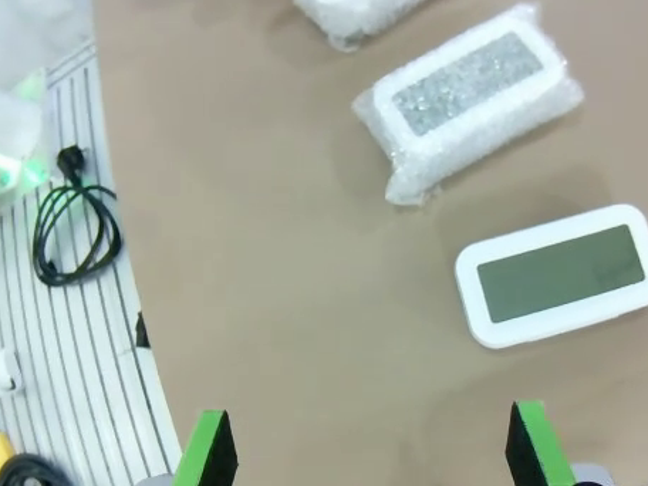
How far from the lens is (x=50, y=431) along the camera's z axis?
0.600m

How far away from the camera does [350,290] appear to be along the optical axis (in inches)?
15.47

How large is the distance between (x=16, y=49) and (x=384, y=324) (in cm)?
188.5

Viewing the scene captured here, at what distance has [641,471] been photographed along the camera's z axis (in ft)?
0.970

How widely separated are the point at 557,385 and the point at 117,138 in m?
0.468

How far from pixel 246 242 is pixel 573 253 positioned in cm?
25.6

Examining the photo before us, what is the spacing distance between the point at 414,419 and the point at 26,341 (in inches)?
22.47

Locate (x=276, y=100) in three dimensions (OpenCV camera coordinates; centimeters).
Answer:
(-4.4, -13.0, 45.8)

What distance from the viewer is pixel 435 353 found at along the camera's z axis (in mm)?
363

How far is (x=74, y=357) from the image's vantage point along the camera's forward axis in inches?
24.13

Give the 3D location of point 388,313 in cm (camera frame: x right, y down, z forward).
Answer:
(4.8, 5.2, 38.0)

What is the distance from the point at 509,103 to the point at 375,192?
0.127 m

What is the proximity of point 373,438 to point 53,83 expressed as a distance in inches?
30.25

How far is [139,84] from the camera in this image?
51.4cm

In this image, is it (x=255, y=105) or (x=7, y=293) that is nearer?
(x=255, y=105)

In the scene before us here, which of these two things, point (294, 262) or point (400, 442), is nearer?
point (400, 442)

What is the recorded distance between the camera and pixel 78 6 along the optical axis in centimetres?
159.9

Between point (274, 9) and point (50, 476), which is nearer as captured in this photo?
point (274, 9)

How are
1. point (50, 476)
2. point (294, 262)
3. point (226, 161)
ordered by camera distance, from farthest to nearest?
point (50, 476), point (226, 161), point (294, 262)

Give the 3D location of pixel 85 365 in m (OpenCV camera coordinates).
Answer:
(-0.308, 0.153, 0.605)

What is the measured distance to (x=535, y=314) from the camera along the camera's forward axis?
1.008 ft

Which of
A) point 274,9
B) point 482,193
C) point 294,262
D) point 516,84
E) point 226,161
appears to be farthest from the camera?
point 274,9

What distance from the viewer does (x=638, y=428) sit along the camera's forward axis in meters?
0.305
